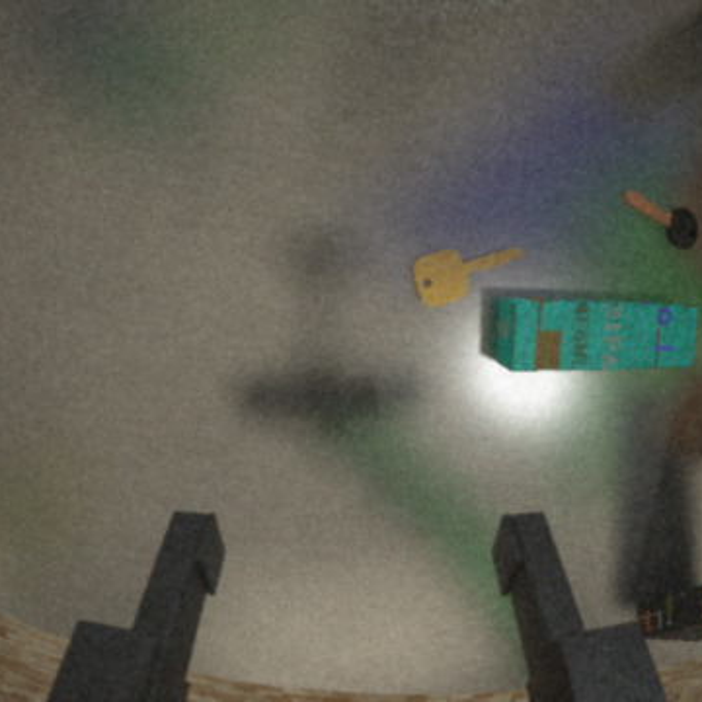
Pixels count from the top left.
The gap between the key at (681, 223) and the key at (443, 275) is 6.3 centimetres.
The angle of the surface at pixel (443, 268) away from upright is 90°.
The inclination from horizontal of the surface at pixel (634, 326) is 0°.
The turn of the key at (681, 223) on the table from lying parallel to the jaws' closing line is 28°.
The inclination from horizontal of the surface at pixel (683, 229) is 2°.
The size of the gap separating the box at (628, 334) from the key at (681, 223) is 2.9 centimetres.
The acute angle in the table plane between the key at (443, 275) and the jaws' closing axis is 18°.
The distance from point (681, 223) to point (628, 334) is 7.1 centimetres.
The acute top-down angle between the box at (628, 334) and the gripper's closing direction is 0°.
